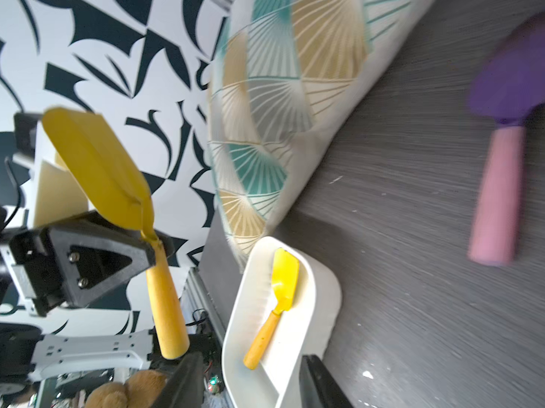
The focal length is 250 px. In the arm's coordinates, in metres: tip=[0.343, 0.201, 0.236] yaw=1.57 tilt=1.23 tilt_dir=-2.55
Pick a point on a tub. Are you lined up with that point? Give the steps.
Tub: pixel (320, 293)
Going straight down, the gripper lands at: (488, 358)
Gap right in the image ≈ -0.127 m
Gap up in the image ≈ 0.063 m
Image right, in the arm's axes = (cos(yaw), sin(yaw)) = (cos(1.57), sin(1.57)) = (0.001, 1.000)
Image up, in the arm's axes = (-sin(yaw), cos(yaw)) = (-1.000, 0.001)
Move = gap right · image right + gap up · image up = -0.127 · (0.001, 1.000) + 0.063 · (-1.000, 0.001) = (-0.063, -0.127) m
New position = tip + move = (0.343, 0.201) + (-0.063, -0.127) = (0.280, 0.074) m
Length of the move = √((-0.063)² + (-0.127)²) = 0.142 m
Lined up (within 0.02 m)? 0.142 ≥ 0.02, so no
